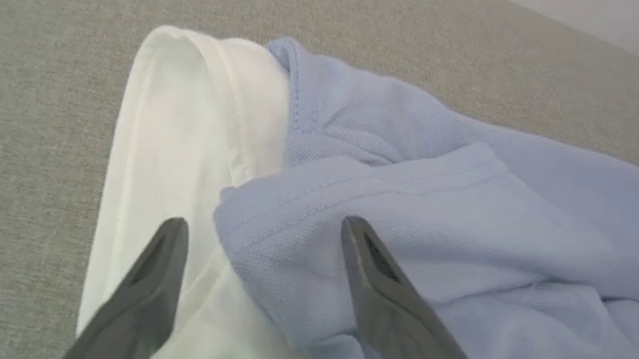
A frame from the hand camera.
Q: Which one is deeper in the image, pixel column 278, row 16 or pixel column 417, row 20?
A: Pixel column 417, row 20
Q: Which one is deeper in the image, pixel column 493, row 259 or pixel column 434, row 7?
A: Pixel column 434, row 7
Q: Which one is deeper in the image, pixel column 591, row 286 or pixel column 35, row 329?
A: Pixel column 591, row 286
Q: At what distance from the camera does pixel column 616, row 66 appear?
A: 36.7 centimeters
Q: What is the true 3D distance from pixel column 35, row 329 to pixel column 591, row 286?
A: 22.2 centimeters
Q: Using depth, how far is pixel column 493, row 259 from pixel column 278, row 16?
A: 18.0 centimeters
